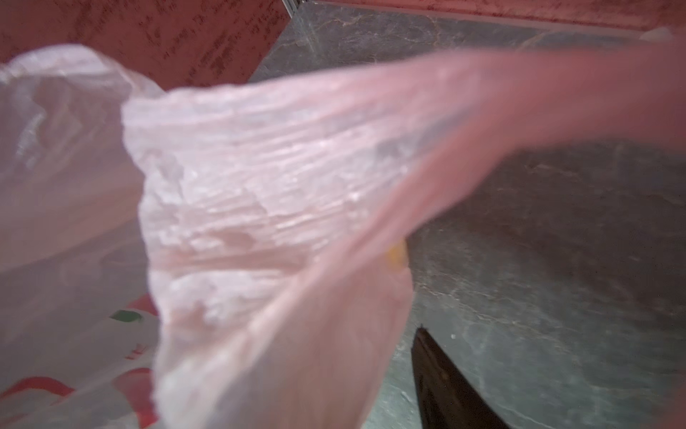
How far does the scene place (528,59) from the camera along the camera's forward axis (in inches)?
11.21

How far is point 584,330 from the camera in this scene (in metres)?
0.20

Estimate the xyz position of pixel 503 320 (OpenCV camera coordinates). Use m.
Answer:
(0.150, 0.096, 0.220)

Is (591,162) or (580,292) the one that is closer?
(580,292)

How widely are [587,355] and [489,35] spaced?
1.132ft

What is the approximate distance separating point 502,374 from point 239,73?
62.5 cm

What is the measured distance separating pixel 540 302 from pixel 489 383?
81mm

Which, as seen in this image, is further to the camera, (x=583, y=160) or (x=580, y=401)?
(x=583, y=160)

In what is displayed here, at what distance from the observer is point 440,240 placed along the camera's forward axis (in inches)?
10.27

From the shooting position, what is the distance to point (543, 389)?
0.20m

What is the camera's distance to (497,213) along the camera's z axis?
0.815 ft

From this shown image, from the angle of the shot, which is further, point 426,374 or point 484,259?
point 484,259

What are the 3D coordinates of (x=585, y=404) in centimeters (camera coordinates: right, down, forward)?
(19.1, 14.2, 18.6)

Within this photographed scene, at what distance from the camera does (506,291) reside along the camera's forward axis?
0.23 meters

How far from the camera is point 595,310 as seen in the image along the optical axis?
0.655ft

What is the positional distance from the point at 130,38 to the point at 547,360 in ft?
2.10

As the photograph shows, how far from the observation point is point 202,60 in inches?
18.09
